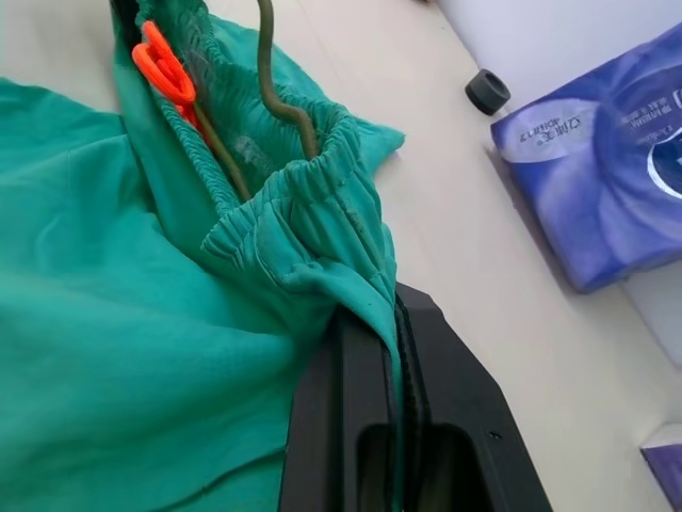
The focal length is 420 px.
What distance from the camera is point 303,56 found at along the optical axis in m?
0.413

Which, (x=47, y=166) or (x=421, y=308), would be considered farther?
(x=47, y=166)

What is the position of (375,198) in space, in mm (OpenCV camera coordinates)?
(8, -12, 86)

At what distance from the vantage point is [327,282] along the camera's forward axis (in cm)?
7.4

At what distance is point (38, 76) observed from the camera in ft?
0.755

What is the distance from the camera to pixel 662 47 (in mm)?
468

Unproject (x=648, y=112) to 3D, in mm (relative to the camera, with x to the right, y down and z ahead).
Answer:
(348, -161, 462)

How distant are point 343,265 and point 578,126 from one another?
527 millimetres

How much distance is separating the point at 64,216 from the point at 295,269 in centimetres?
13.5

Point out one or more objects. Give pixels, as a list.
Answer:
- wire hanger (262, 52)

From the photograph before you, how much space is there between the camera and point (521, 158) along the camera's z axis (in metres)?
0.516

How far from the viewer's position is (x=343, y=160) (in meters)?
0.080

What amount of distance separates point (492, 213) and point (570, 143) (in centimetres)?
12.8

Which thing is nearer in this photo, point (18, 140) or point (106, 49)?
point (18, 140)

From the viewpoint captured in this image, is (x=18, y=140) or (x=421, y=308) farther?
(x=18, y=140)

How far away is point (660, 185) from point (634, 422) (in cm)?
25.4

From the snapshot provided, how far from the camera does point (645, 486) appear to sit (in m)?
0.389

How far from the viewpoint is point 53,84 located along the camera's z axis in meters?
0.233
